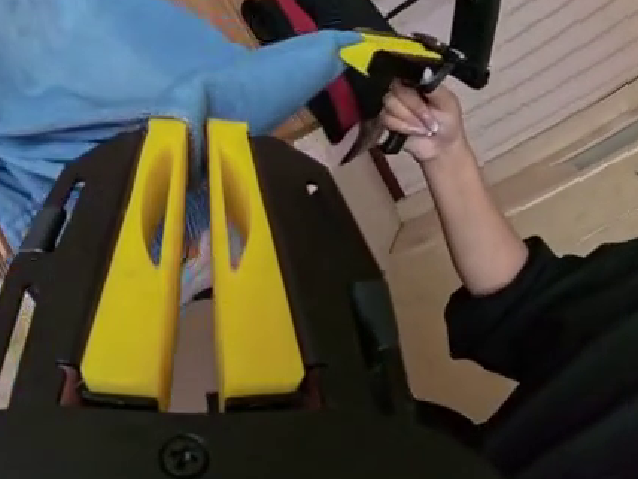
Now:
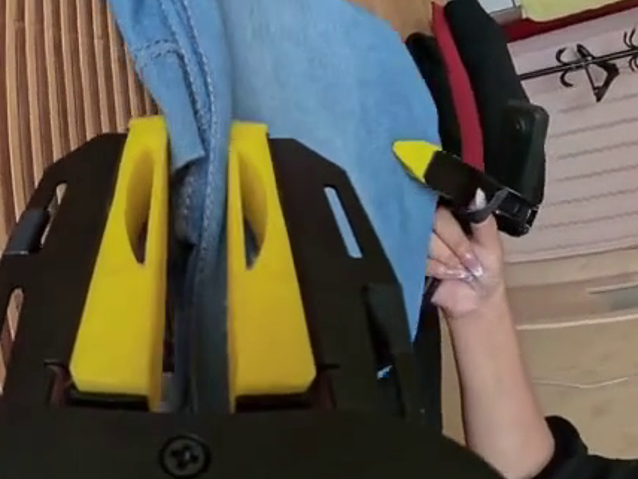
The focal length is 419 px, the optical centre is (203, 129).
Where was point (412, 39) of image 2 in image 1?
[246, 6]
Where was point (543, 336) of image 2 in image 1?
[519, 221]
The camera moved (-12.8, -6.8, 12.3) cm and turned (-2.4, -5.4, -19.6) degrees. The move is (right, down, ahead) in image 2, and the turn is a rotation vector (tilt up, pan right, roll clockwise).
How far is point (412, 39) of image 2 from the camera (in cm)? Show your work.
Same point in image 1: (246, 6)
Lens distortion: too large to triangulate
Estimated depth ≈ 70.2 cm
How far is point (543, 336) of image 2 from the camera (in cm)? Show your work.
Same point in image 1: (519, 221)
Lens distortion: too large to triangulate
Estimated depth ≈ 136.7 cm
